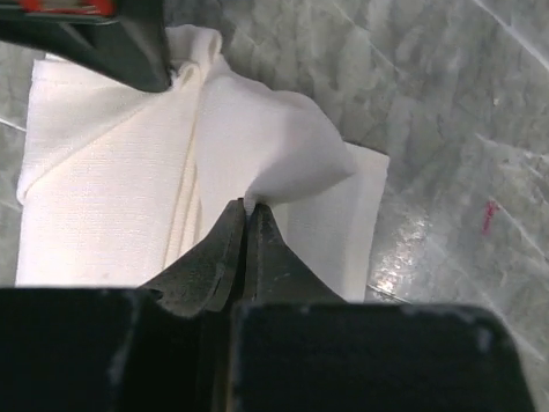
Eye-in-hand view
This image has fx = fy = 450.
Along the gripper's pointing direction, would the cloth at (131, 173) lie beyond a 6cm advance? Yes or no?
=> no
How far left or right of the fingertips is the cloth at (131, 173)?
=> That's 5.4cm left.
